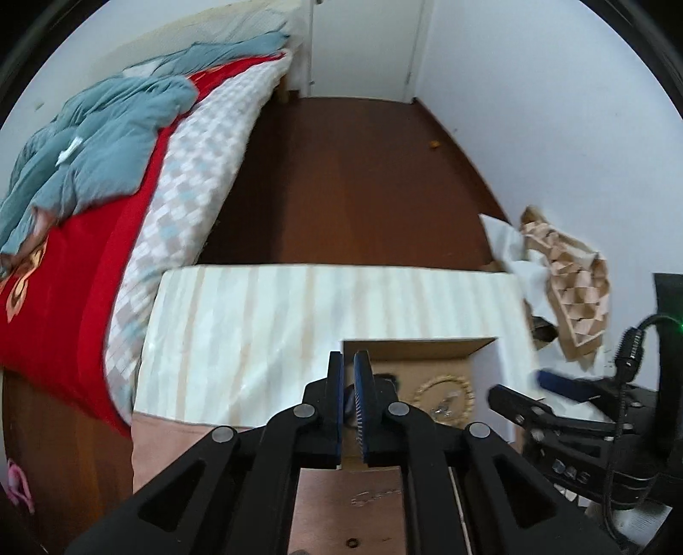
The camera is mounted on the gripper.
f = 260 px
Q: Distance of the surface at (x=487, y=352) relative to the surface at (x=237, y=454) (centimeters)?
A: 28.7 centimetres.
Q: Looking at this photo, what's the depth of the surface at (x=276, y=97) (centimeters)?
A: 165.3 centimetres.
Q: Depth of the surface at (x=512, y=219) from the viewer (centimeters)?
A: 98.9 centimetres.
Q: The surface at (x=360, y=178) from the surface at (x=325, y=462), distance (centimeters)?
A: 125.7 centimetres.
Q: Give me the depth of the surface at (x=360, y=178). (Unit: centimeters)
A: 117.5 centimetres.
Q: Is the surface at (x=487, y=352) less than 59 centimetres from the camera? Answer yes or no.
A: Yes.
